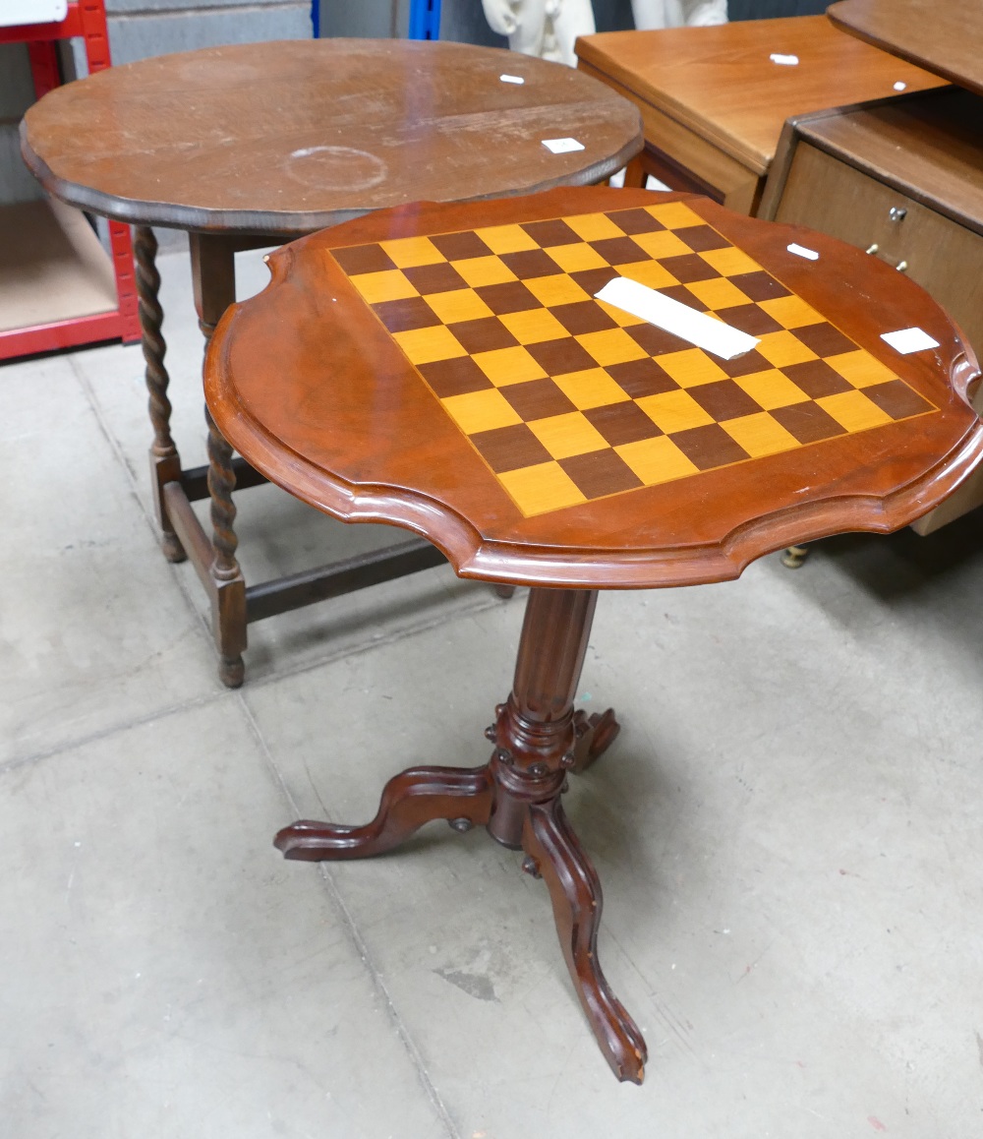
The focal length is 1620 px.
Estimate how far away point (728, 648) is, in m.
2.262
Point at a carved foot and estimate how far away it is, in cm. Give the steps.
Position in the image: (582, 934)
Opposite edges: (539, 805), (634, 1082)
Span in the image = sqrt((634 - 539)^2 + (1082 - 805)^2) = 293 px
Actual span: about 32.1 cm
Distance from the camera = focal length * actual span / span in the image = 1620 * 32.1 / 293 = 177.5 cm
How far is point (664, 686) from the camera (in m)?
2.189
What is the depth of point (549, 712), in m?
1.737
